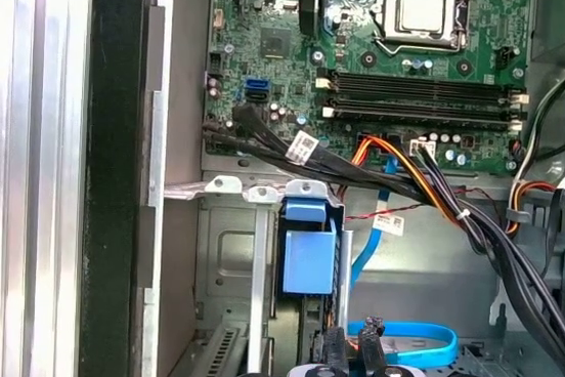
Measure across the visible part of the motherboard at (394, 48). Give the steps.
Actual size ≈ 24.5 cm
Endpoints: (209, 40), (528, 55)
Size in pixels = √((528 - 209)² + (55 - 40)²) = 319 px
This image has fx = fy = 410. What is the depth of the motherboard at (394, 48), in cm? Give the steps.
Depth = focal length × actual size / size in pixels = 410 × 24.5 / 319 = 31.5 cm
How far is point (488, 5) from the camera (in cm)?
31.1
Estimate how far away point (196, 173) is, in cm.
29.2
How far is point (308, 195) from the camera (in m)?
0.168
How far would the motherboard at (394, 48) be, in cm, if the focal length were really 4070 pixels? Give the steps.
Depth = focal length × actual size / size in pixels = 4070 × 24.5 / 319 = 312.6 cm
